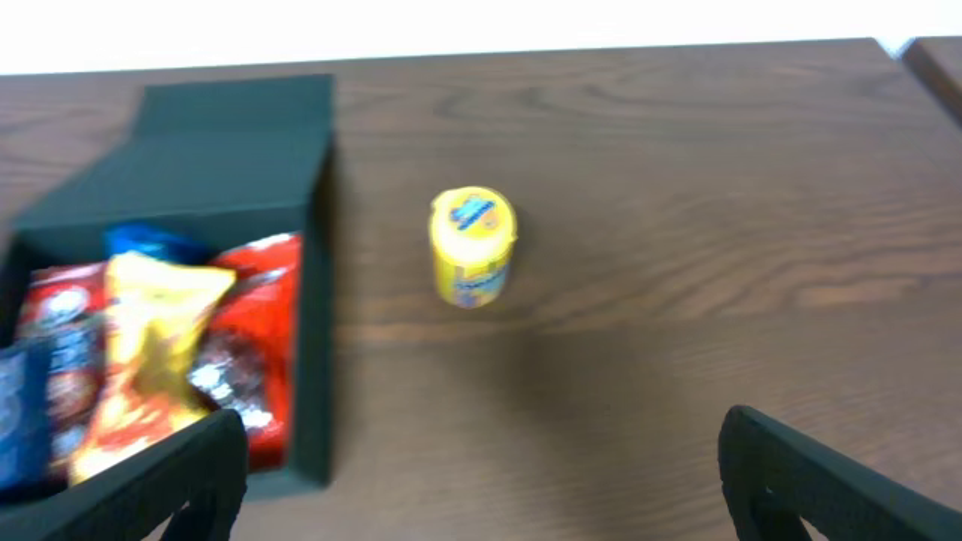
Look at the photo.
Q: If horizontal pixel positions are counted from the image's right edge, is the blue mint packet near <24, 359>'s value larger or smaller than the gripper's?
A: larger
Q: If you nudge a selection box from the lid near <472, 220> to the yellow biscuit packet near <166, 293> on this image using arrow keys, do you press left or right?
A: left
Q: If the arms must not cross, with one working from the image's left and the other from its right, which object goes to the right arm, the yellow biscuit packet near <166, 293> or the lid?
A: the lid
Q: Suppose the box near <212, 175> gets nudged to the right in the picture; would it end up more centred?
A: yes
